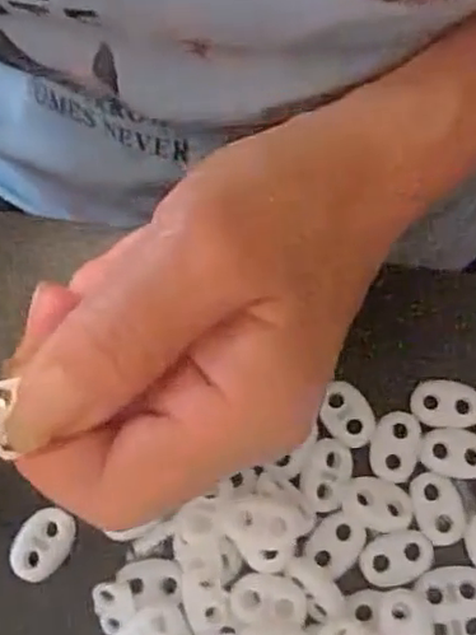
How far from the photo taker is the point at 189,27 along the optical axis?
0.240m

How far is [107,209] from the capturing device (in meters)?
0.367

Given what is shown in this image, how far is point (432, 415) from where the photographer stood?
230 millimetres

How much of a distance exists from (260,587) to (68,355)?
97mm

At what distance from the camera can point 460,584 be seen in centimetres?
21.3

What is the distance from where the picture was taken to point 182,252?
0.159m

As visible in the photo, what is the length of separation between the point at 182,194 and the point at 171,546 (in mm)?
117

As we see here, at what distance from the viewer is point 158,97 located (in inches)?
11.19

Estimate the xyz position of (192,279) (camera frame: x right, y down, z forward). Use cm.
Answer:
(-0.9, -0.7, 15.6)

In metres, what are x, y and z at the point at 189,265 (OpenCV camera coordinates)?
(-0.009, -0.010, 0.157)

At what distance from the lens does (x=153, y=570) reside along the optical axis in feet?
0.751

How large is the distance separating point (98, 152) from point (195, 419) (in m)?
0.203

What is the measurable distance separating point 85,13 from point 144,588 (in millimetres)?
176

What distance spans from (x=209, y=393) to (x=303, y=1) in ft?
0.394

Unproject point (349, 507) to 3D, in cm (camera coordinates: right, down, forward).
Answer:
(3.5, 5.9, 22.2)

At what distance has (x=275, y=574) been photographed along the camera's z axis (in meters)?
0.219

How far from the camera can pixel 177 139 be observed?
0.315 m
